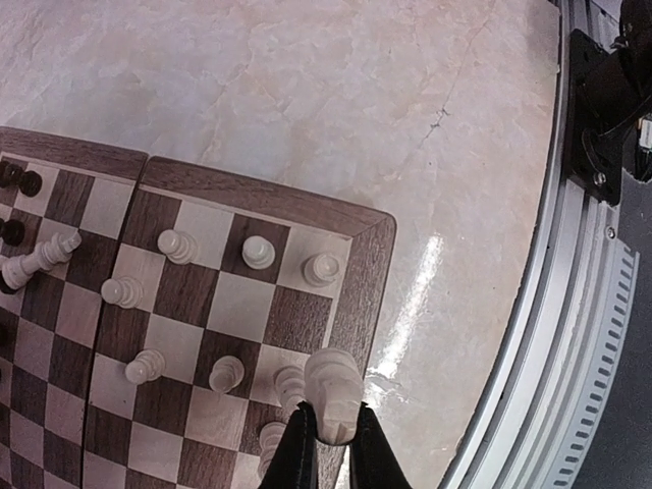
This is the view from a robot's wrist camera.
Question: Can you tell how far point 37,167 is from the camera? Round it.
Answer: Approximately 17 centimetres.

Question: How far is point 551,418 from me, looking through this camera? Round it.
Answer: Maybe 21 centimetres.

Question: Give the depth of point 435,191 relative to the camera. Round it.
Answer: It's about 23 centimetres away.

